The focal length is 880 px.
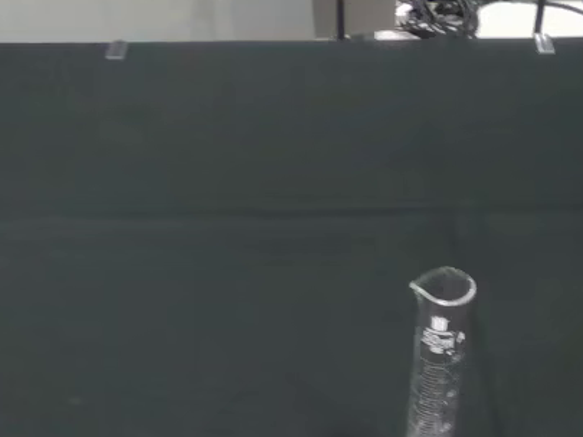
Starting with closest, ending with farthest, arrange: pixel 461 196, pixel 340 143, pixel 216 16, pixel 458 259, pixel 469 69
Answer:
pixel 458 259 < pixel 461 196 < pixel 340 143 < pixel 469 69 < pixel 216 16

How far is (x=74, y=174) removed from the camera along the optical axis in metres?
0.838

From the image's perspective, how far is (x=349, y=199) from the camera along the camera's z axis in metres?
0.797

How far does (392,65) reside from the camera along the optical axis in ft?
3.245

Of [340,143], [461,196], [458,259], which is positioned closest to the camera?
[458,259]

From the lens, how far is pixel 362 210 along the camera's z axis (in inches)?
30.85

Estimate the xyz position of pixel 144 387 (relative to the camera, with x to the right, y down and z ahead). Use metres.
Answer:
(-0.104, 0.121, 0.631)

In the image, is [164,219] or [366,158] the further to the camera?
[366,158]

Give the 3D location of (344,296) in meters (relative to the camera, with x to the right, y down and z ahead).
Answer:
(0.042, 0.063, 0.697)

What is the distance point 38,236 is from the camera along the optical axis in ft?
2.518

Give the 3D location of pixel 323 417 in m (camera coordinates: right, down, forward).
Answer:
(0.022, 0.138, 0.602)

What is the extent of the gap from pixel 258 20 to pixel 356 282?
1.213 metres

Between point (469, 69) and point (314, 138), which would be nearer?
point (314, 138)

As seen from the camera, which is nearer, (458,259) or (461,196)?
(458,259)

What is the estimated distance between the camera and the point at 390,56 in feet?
3.293

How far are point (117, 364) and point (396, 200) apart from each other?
0.292 meters

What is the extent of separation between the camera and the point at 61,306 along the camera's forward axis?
69.9 centimetres

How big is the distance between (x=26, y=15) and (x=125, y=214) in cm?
101.5

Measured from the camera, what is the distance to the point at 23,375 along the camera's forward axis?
25.34 inches

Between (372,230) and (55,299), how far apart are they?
0.872 feet

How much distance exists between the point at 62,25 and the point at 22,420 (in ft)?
4.018

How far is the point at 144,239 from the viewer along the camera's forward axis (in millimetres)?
760

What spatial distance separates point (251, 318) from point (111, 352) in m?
0.106
